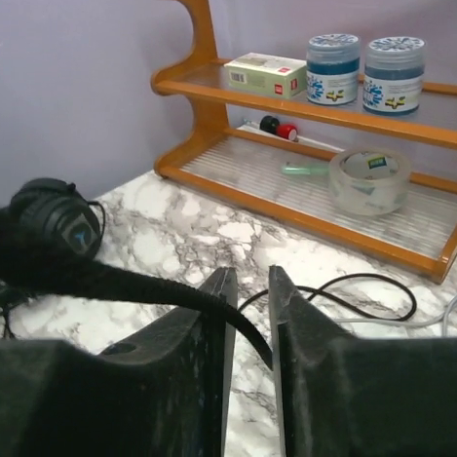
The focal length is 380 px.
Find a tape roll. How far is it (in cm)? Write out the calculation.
Pixel: (375, 189)
Opposite edges: (329, 182), (408, 182)
Span in pixels = 408 − 329 = 79 px
Physical span ≈ 10.5 cm
Distance = focal length × physical span ÷ span in pixels = 380 × 10.5 ÷ 79 = 50.5 cm
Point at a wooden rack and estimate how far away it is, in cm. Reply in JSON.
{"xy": [231, 164], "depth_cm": 66.9}
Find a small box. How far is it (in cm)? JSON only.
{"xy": [263, 74], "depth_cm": 50.5}
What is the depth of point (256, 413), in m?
0.343
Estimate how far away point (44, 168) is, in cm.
63.6
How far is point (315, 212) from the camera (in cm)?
54.6
